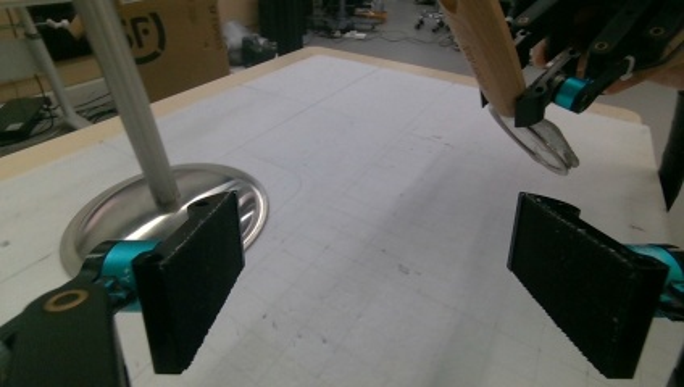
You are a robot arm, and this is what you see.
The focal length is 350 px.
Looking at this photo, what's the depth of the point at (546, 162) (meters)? 0.23 metres
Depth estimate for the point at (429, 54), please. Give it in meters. 2.95 metres
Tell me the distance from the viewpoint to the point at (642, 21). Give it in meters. 0.17 metres
